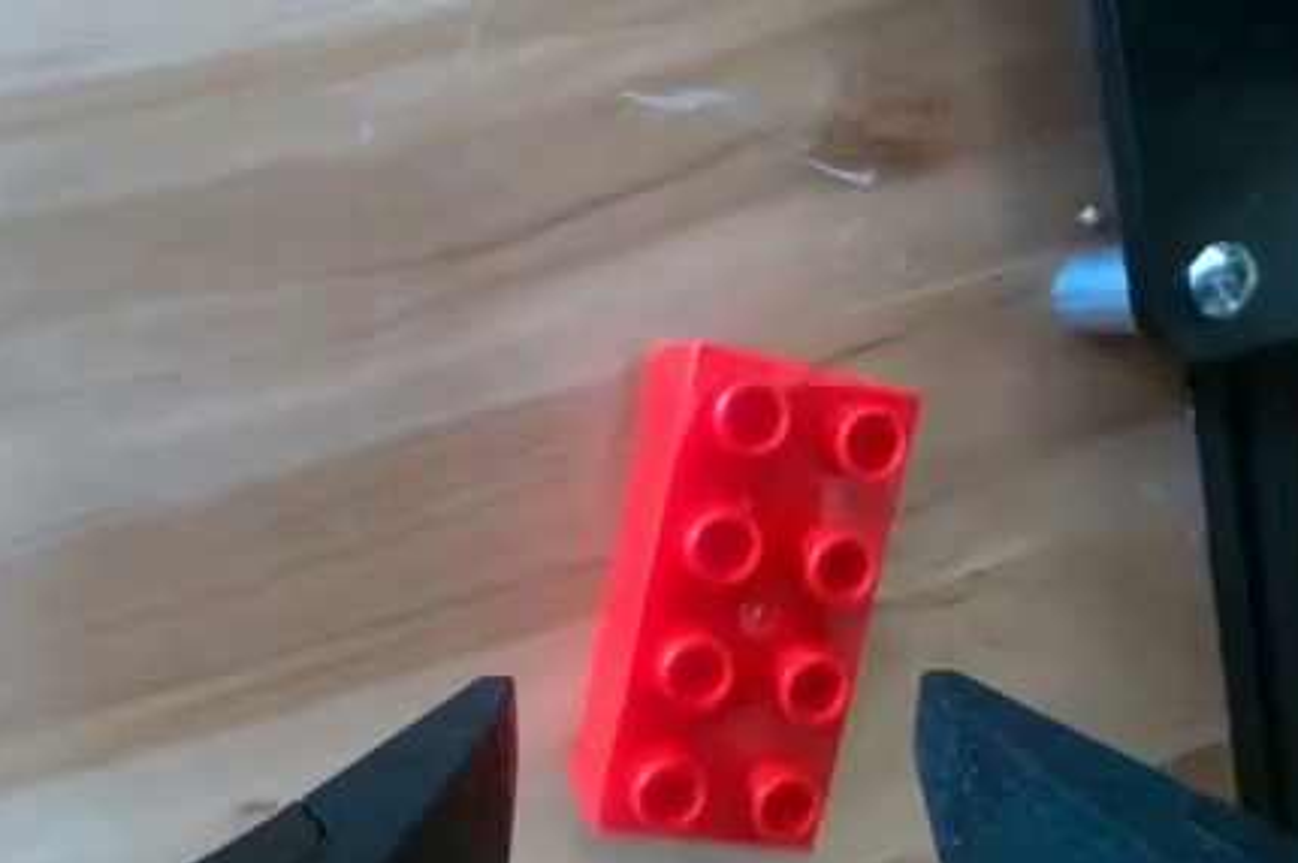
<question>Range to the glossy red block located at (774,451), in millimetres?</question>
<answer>That's 126 mm.</answer>
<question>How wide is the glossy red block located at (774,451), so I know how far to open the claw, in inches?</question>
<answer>Looks like 1.4 in.</answer>
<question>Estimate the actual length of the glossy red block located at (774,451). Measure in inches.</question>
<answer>Around 2.5 in long.</answer>
